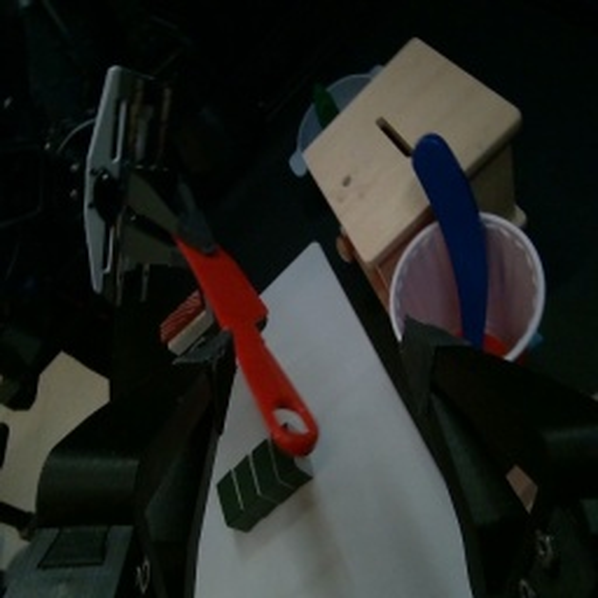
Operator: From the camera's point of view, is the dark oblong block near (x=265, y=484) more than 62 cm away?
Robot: no
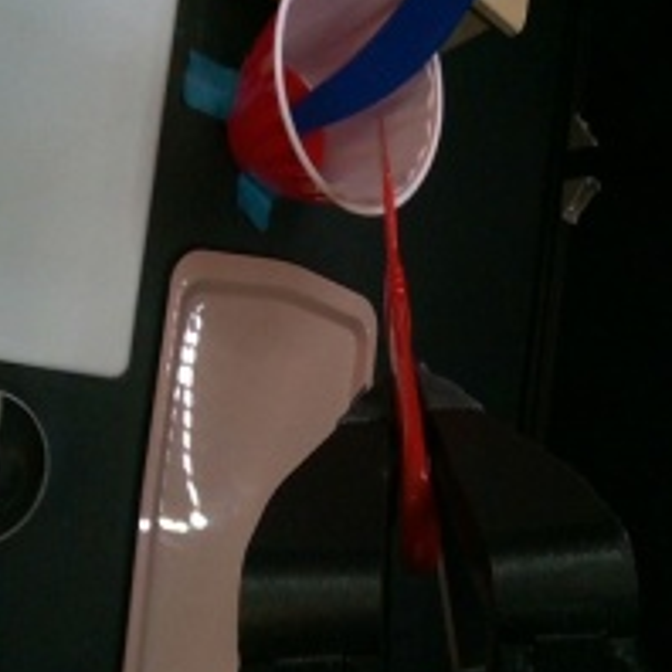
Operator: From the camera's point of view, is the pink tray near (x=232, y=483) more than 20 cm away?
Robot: yes
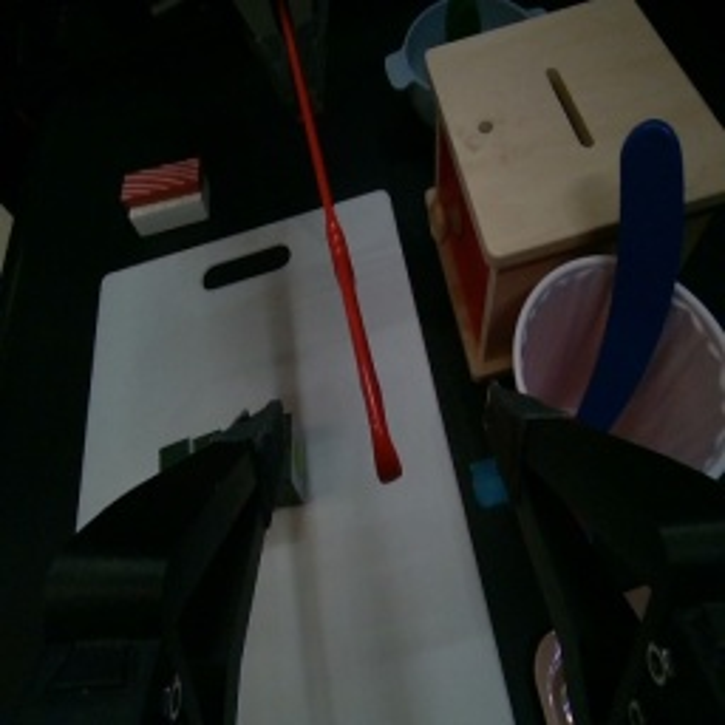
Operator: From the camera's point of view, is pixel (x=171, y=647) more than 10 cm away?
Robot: no
